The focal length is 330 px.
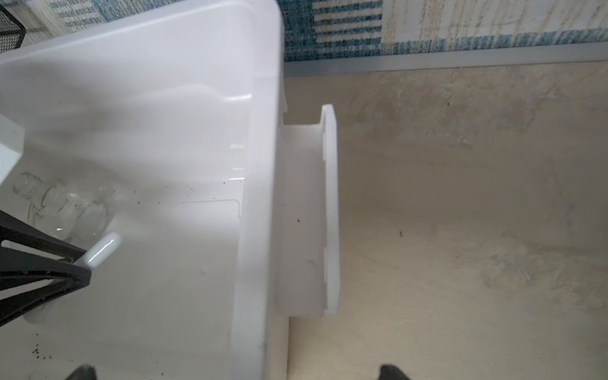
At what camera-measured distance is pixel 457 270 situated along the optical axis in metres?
0.281

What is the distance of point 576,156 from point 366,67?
19.1 cm

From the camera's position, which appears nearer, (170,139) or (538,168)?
(170,139)

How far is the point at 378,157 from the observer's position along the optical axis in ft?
1.080

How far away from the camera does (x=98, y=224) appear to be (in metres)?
0.343

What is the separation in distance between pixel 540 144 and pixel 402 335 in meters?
0.182

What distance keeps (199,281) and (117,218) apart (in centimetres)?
12.9

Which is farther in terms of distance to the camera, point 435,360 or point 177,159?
point 177,159

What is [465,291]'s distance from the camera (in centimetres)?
27.4

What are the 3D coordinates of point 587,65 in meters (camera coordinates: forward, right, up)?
(0.335, 0.229, 0.097)

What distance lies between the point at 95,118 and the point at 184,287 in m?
0.163

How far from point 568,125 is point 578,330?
149 millimetres

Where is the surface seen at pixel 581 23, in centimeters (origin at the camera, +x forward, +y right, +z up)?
(35.3, 23.7, 13.6)

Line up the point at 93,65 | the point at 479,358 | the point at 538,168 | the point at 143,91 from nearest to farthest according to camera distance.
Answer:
the point at 93,65 < the point at 143,91 < the point at 479,358 < the point at 538,168

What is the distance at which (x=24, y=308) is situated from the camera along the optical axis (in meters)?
0.194

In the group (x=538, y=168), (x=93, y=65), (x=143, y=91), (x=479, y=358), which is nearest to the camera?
(x=93, y=65)

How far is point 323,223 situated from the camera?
6.40 inches

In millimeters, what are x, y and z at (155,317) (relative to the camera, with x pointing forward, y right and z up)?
(289, -138, -112)

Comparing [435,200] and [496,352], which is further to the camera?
[435,200]

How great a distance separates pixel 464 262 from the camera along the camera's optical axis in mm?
282

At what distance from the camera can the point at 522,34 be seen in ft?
1.210

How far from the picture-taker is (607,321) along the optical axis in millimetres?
258

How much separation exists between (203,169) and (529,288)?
27.4cm
